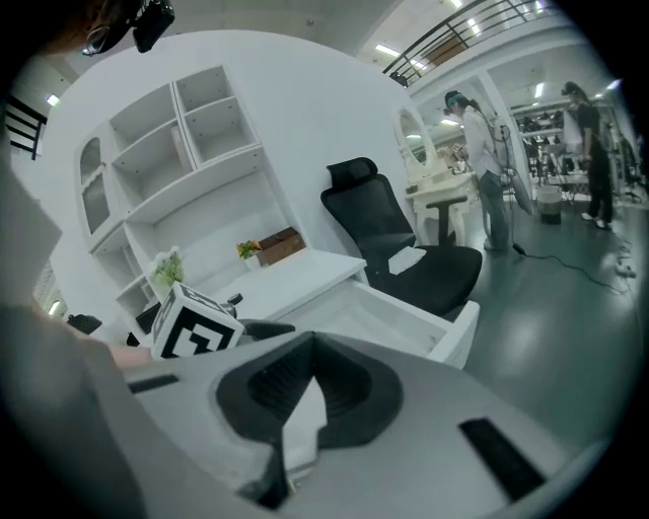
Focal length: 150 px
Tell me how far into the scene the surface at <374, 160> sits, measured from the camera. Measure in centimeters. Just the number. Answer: 104.0
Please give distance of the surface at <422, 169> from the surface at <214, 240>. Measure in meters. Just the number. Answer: 1.818
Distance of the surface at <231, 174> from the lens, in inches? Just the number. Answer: 25.8
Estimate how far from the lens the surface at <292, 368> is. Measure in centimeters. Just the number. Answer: 8.0
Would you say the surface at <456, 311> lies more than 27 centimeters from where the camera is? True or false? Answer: true
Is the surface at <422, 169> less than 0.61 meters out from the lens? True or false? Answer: false
